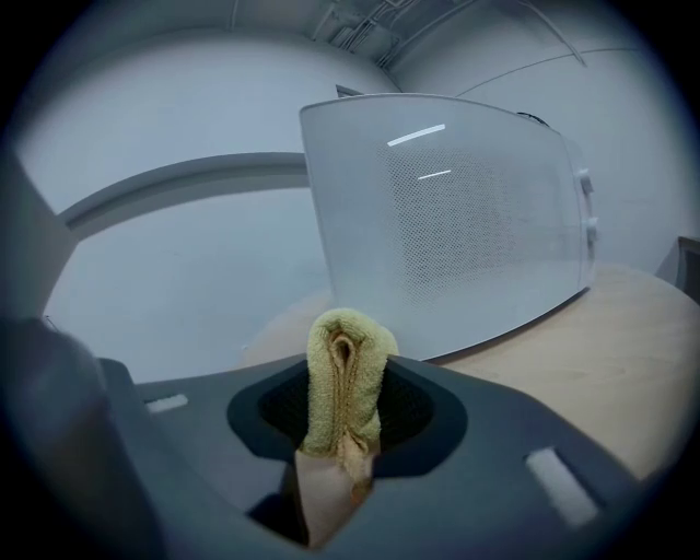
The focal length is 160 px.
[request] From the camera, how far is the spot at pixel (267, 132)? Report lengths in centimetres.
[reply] around 69.4 cm
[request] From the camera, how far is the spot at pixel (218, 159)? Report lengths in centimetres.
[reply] around 60.2 cm
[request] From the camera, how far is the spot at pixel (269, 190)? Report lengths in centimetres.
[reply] around 87.6 cm
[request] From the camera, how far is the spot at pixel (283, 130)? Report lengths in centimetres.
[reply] around 74.0 cm
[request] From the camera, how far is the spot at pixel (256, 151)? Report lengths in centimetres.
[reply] around 68.0 cm
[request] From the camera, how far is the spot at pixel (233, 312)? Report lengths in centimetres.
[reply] around 80.6 cm
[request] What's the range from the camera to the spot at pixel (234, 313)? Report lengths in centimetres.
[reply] around 80.9 cm
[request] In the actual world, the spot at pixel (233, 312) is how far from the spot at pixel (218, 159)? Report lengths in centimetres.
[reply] around 83.0 cm
